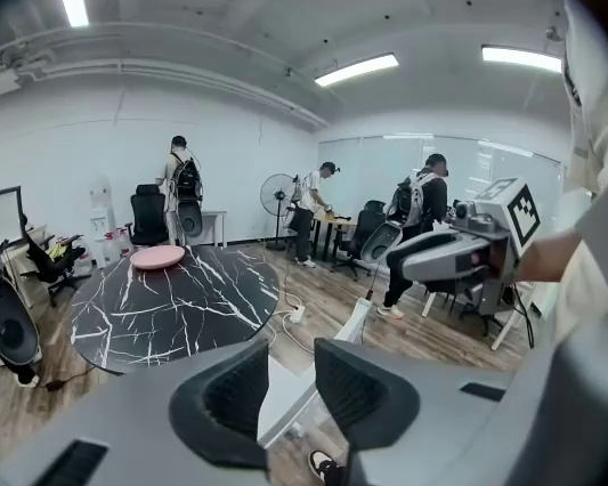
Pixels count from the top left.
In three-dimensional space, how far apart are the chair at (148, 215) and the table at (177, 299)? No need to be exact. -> about 240 cm
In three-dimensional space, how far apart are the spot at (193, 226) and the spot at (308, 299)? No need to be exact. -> about 155 cm
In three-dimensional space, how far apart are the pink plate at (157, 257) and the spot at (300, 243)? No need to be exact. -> about 212 cm
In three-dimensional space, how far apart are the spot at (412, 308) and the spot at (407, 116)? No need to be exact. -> about 294 cm
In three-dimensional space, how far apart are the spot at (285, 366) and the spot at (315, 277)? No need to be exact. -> about 141 cm
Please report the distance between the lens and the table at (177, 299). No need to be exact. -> about 43 cm
